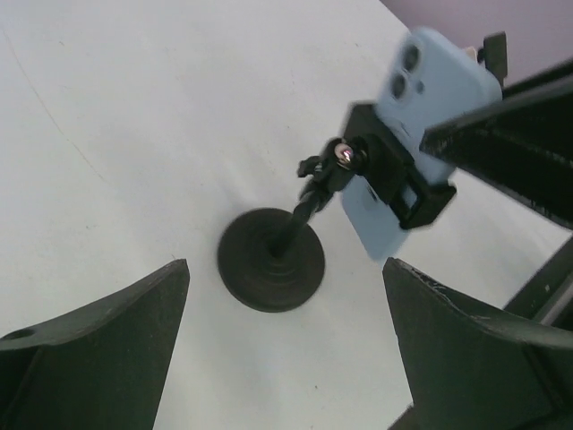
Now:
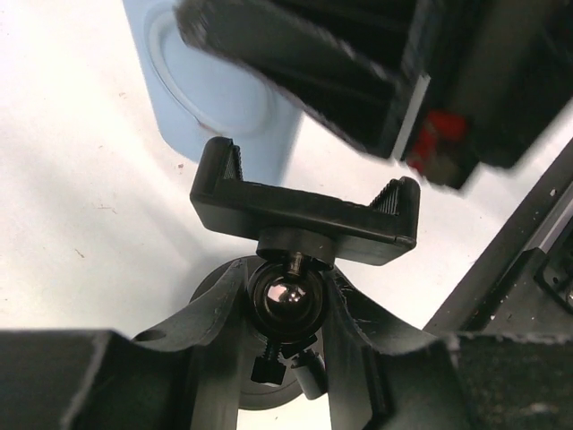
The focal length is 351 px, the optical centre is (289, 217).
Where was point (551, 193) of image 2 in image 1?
[546, 285]
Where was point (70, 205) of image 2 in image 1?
[172, 223]
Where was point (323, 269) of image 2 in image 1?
moved
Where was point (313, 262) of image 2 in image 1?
moved
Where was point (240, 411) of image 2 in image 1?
moved
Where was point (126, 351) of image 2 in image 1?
on the gripper
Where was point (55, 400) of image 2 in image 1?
on the gripper
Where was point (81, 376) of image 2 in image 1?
on the gripper
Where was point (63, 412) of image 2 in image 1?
on the gripper
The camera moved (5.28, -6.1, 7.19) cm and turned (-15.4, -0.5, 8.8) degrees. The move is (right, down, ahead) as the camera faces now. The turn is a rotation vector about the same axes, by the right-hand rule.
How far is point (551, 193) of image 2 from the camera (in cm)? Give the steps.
Match in image 1: (546, 285)
Lens distortion: small
Corrected for the turn = (546, 285) rotated by (15.4, 0.5, -8.8) degrees = (551, 150)
Disparity in y = 150 - 193 = -43 px
Pixels from centre = 150 - 217 = -67 px
Depth = (focal length * move down - pixels from centre * move ahead) / disparity = (351 * (-6.1) - (-67) * 7.19) / (-43) = (-2141.1 - (-481.73)) / (-43) = -1659.37 / (-43) = 38.6 cm
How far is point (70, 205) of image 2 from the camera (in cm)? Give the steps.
Match in image 1: (172, 223)
Lens distortion: small
Corrected for the turn = (172, 223) rotated by (15.4, 0.5, -8.8) degrees = (167, 146)
Disparity in x = 167 - 70 = 97 px
Pixels from centre = 167 - 289 = -122 px
Depth = (focal length * move right - pixels from centre * move ahead) / disparity = (351 * 5.28 - (-122) * 7.19) / 97 = (1853.28 - (-877.18)) / 97 = 2730.46 / 97 = 28.1 cm
